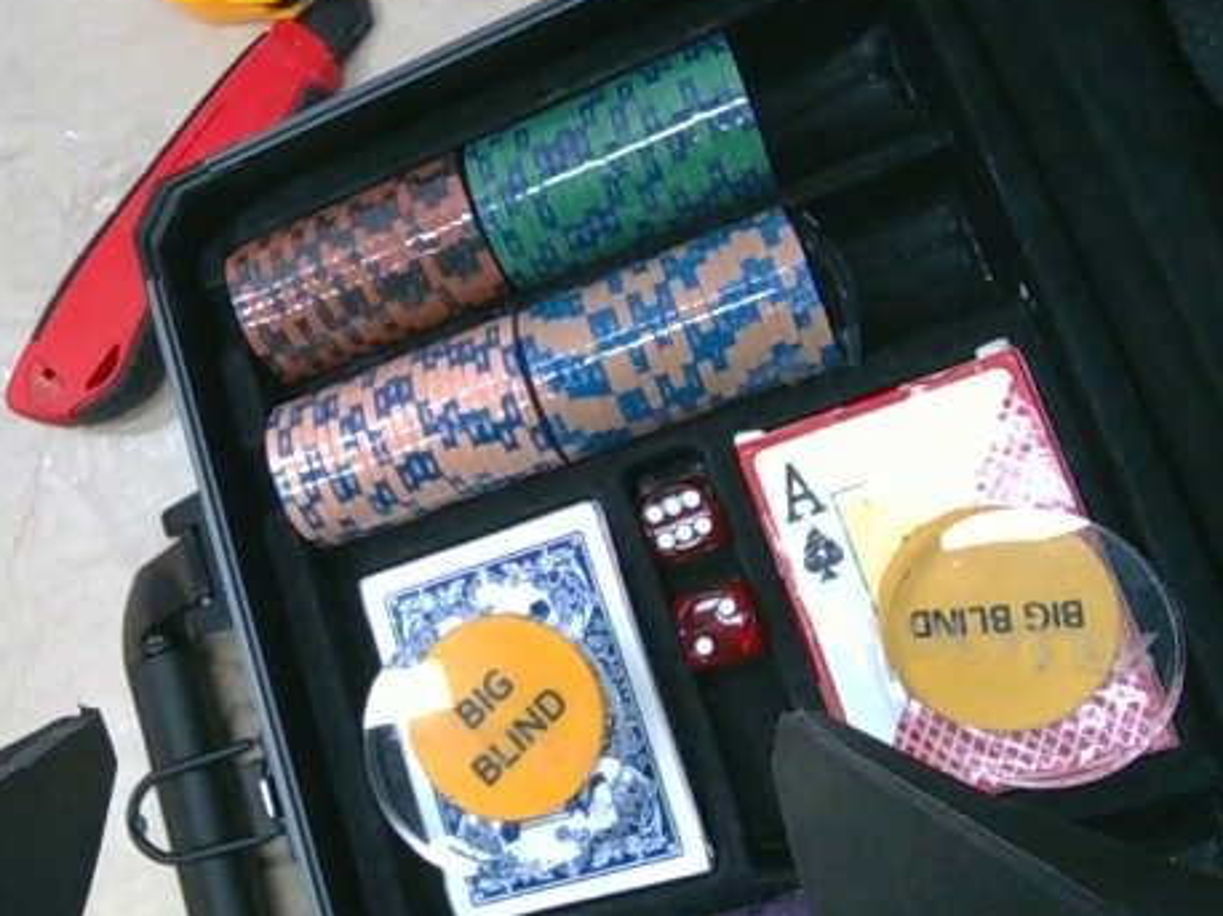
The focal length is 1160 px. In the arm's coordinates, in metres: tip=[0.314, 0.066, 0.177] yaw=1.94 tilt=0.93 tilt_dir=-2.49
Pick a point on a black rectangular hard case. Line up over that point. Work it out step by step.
Black rectangular hard case: at (185, 324)
Spot straight below the gripper: (647, 676)
Error right in the image ≈ -0.113 m
Error up in the image ≈ 0.089 m
Image right, in the arm's axes = (cos(yaw), sin(yaw)) = (cos(1.94), sin(1.94)) = (-0.361, 0.933)
Image up, in the arm's axes = (-sin(yaw), cos(yaw)) = (-0.933, -0.361)
Move = error right * image right + error up * image up = -0.113 * (-0.361, 0.933) + 0.089 * (-0.933, -0.361) = (-0.042, -0.138) m
Goal = tip + move = (0.314, 0.066) + (-0.042, -0.138) = (0.272, -0.072) m
Length of the move = sqrt((-0.042)^2 + (-0.138)^2) = 0.144 m
Lined up already (within 0.02 m)? 0.144 >= 0.02, so no
